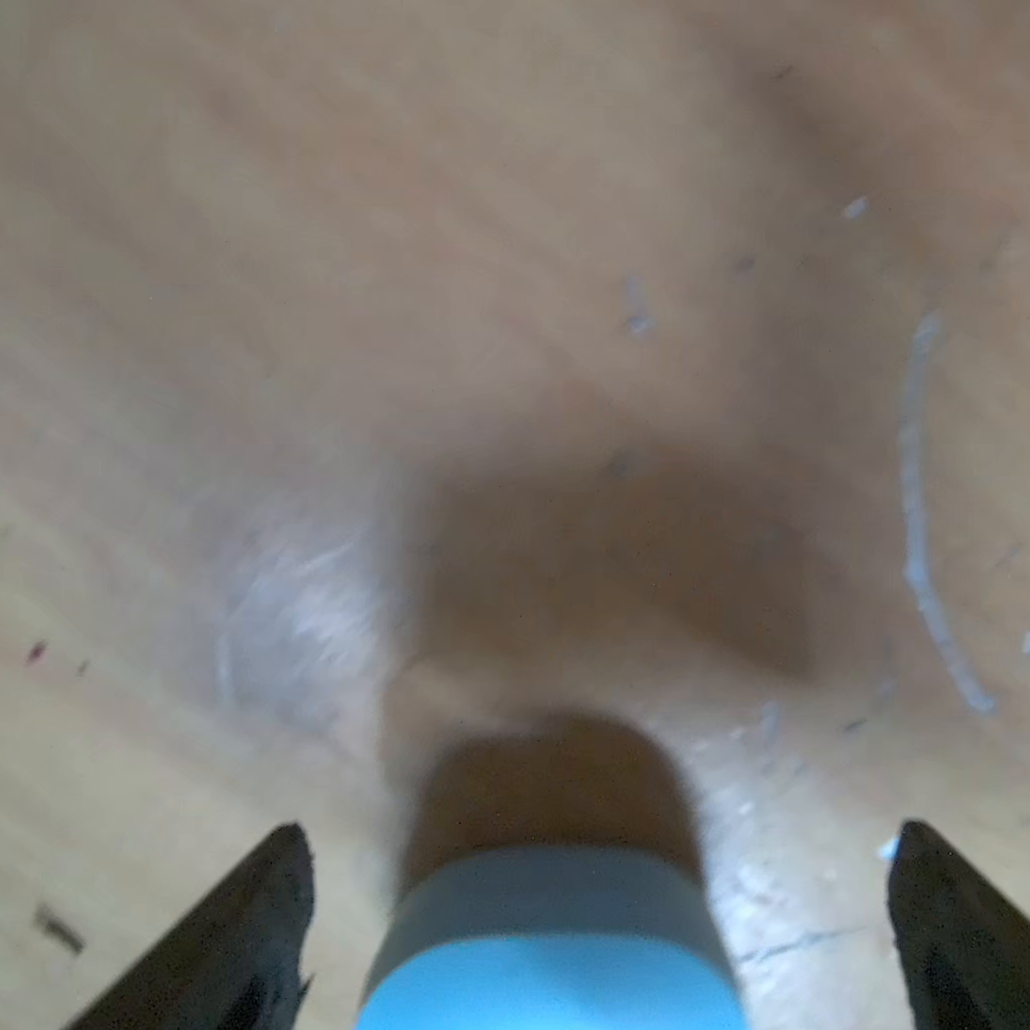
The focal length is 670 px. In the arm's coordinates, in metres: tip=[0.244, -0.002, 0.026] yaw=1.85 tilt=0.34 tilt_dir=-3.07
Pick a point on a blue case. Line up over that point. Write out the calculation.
Blue case: at (544, 969)
Spot straight below the gripper: (577, 770)
Offset right in the image ~ -0.006 m
Offset up in the image ~ -0.014 m
Image right, in the arm's axes = (cos(yaw), sin(yaw)) = (cos(1.85), sin(1.85)) = (-0.276, 0.961)
Image up, in the arm's axes = (-sin(yaw), cos(yaw)) = (-0.961, -0.276)
Move = offset right * image right + offset up * image up = -0.006 * (-0.276, 0.961) + (-0.014) * (-0.961, -0.276) = (0.015, -0.002) m
Target = tip + move = (0.244, -0.002) + (0.015, -0.002) = (0.259, -0.004) m
Distance to move = sqrt(0.015**2 + (-0.002)**2) = 0.015 m
Lined up already (within 0.02 m)? 0.015 < 0.02, so yes
